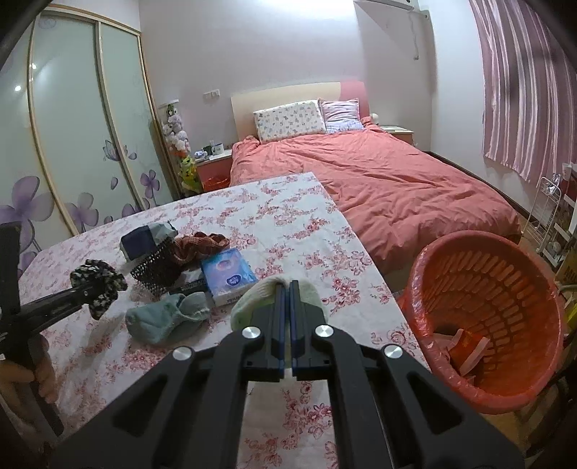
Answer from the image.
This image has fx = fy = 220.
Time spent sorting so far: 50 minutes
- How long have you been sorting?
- 50 minutes.
- Check if the pink bed at <379, 180> is closer to camera than the spot at <166, 318>.
- no
- Let me know the depth of the blue tissue pack at <229, 276>.
- 0.24 m.
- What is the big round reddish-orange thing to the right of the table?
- It is a large open basket or tub with a few things inside.
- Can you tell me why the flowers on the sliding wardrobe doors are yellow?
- They're purple, not yellow.
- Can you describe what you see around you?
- I'm in a bedroom with a table in front of me, and several crumpled cloth items and a packet are lying on it. Behind the table is a bed with pillows, with a wardrobe on the left and a curtain on the right. A large round container stands beside the table.
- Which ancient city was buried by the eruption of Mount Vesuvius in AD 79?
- Pompeii was buried by that eruption, as was nearby Herculaneum.
